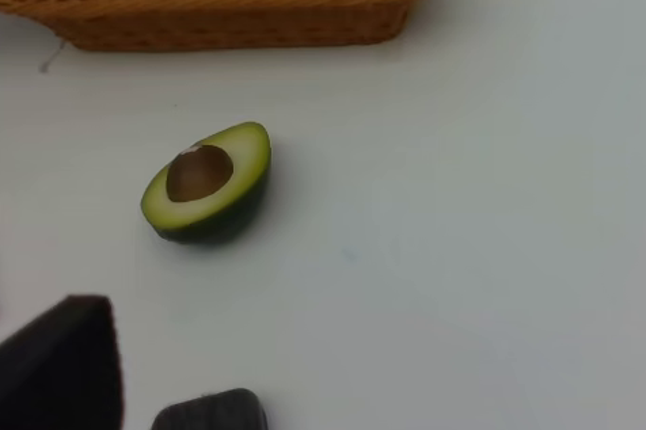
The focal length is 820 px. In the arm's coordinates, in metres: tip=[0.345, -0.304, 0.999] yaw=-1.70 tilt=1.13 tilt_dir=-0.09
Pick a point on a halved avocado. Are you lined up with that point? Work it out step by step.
Halved avocado: at (205, 182)
Spot straight below the gripper: below the image
Error right in the image ≈ -0.117 m
Error up in the image ≈ 0.212 m
Image right, in the arm's axes = (cos(yaw), sin(yaw)) = (cos(-1.70), sin(-1.70)) = (-0.129, -0.992)
Image up, in the arm's axes = (-sin(yaw), cos(yaw)) = (0.992, -0.129)
Move = error right * image right + error up * image up = -0.117 * (-0.129, -0.992) + 0.212 * (0.992, -0.129) = (0.225, 0.089) m
Target = tip + move = (0.345, -0.304) + (0.225, 0.089) = (0.570, -0.215) m
Length of the move = sqrt(0.225^2 + 0.089^2) = 0.242 m
Lined up (within 0.02 m)? 0.242 >= 0.02, so no
